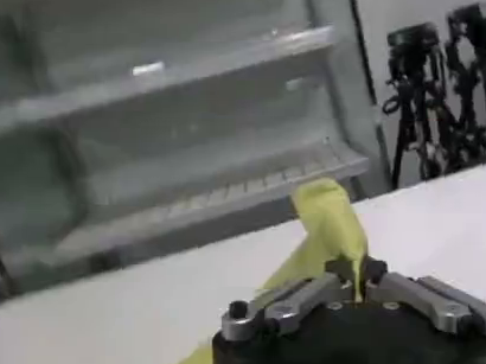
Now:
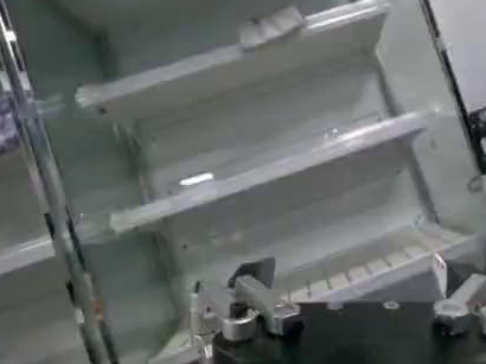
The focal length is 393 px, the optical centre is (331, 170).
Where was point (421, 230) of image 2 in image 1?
[331, 147]
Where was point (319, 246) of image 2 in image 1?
[230, 154]
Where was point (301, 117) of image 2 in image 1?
[216, 19]
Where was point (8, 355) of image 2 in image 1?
out of view
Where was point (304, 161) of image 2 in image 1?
[197, 71]
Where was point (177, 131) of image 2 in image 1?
[75, 20]
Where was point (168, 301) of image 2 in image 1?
[69, 198]
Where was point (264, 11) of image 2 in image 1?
out of view
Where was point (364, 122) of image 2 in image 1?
[284, 31]
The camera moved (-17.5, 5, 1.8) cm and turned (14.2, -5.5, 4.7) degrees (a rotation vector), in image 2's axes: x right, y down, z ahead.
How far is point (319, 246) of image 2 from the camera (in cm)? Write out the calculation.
Match in image 1: (230, 154)
Lens distortion: small
Without the rotation = (230, 154) rotated by (-14.2, 5.5, -4.7) degrees = (271, 259)
Parallax in x = 271 − 319 = -48 px
Pixels from centre = 271 − 331 = -60 px
Depth = (focal length × move right − pixels from centre × move ahead) ÷ parallax = (393 × (-17.5) − (-60) × 1.8) ÷ (-48) = (-6877.5 − (-108)) ÷ (-48) = -6769.5 ÷ (-48) = 141.0 cm
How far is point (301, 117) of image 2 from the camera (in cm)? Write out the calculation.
Match in image 1: (216, 19)
Lens distortion: small
Without the rotation = (216, 19) rotated by (-14.2, 5.5, -4.7) degrees = (254, 133)
Parallax in x = 254 − 301 = -47 px
Pixels from centre = 254 − 331 = -77 px
Depth = (focal length × move right − pixels from centre × move ahead) ÷ parallax = (393 × (-17.5) − (-77) × 1.8) ÷ (-47) = (-6877.5 − (-138.6)) ÷ (-47) = -6738.9 ÷ (-47) = 143.4 cm
